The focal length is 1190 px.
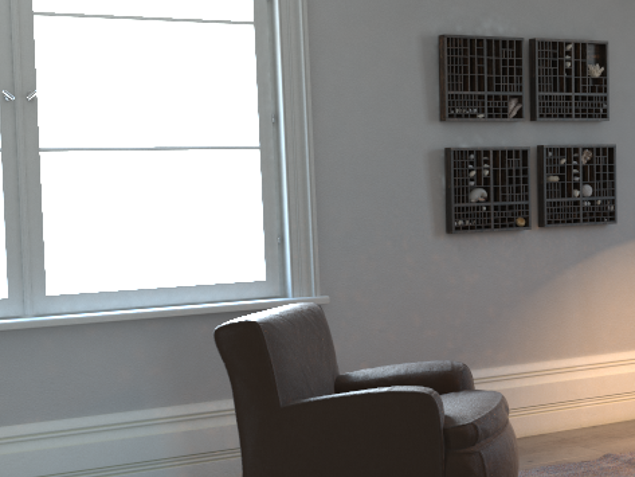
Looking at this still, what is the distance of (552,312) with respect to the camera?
6.02 metres

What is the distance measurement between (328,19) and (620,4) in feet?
5.74

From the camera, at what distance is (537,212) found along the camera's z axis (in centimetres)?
598

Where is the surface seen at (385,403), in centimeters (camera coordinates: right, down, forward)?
(22, 54, 388)

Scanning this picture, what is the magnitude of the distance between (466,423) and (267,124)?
2017mm

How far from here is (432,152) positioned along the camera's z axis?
18.8ft

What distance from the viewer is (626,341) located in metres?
6.22

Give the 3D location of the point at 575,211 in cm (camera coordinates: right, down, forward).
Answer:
(132, -14, 602)

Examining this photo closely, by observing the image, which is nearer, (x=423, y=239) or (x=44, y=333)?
(x=44, y=333)

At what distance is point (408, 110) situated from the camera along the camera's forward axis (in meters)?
5.66

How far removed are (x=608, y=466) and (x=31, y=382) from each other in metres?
2.40

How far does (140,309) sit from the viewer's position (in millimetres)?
5078

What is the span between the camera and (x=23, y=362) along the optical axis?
16.0ft

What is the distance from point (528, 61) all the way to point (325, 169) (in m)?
1.28

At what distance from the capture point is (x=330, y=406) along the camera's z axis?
3936mm

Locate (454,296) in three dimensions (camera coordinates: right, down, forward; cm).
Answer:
(67, 28, 576)

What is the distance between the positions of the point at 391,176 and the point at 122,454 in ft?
5.79

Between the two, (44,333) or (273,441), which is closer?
(273,441)

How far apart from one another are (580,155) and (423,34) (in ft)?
3.44

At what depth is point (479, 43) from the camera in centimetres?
579

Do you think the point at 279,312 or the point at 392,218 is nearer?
the point at 279,312

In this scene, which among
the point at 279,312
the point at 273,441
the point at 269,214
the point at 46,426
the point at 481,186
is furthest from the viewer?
the point at 481,186

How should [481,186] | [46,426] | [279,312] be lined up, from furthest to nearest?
1. [481,186]
2. [46,426]
3. [279,312]
